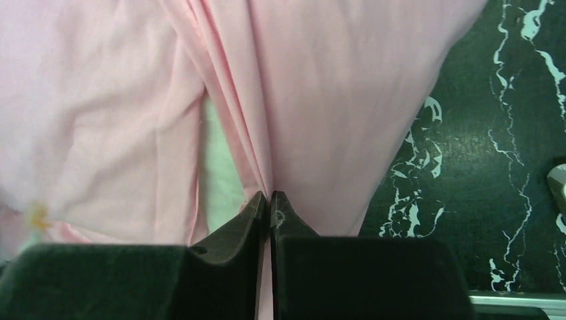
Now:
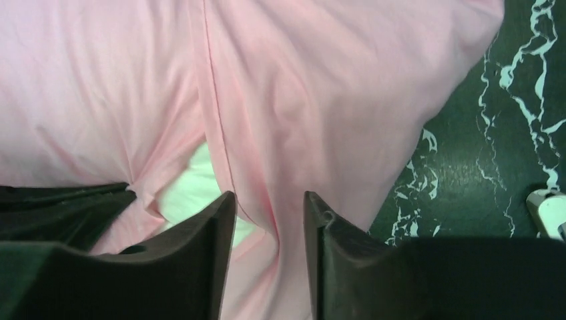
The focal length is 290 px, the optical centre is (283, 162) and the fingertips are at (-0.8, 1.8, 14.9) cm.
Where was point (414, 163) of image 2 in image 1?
[414, 135]
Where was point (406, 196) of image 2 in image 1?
[404, 175]
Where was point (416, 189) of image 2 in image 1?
[417, 167]
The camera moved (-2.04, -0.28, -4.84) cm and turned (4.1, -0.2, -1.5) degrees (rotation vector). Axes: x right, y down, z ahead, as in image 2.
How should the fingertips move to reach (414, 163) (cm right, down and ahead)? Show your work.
Same point in image 1: (414, 135)
Lens distortion: small
Without the rotation = (414, 135) rotated by (-4.1, 0.2, 1.5) degrees = (415, 159)
Shift in y = 159 - 163 = -4 px, too small to triangulate
Estimated depth ≈ 32.5 cm
Right of the camera = (x - centre x) · depth / focal length = (414 - 283) · 32.5 / 290 = 14.7 cm
Down from the camera = (y - centre y) · depth / focal length = (163 - 162) · 32.5 / 290 = 0.1 cm
From the fingertips = (right, down, depth) - fingertips = (14.7, 0.1, 32.5) - (-0.8, 1.8, 14.9) = (15.5, -1.7, 17.6) cm
Between the fingers? no
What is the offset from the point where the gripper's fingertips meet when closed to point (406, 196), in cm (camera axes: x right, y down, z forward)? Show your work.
Same point in image 1: (404, 175)
Lens distortion: small
Without the rotation = (404, 175) rotated by (-4.1, 0.2, 1.5) degrees = (405, 199)
Shift in y = 199 - 196 = 3 px, too small to triangulate
Estimated depth ≈ 33.4 cm
Right of the camera = (x - centre x) · depth / focal length = (406 - 283) · 33.4 / 290 = 14.2 cm
Down from the camera = (y - centre y) · depth / focal length = (196 - 162) · 33.4 / 290 = 3.9 cm
From the fingertips = (right, down, depth) - fingertips = (14.2, 3.9, 33.4) - (-0.8, 1.8, 14.9) = (15.0, 2.1, 18.5) cm
Between the fingers? no
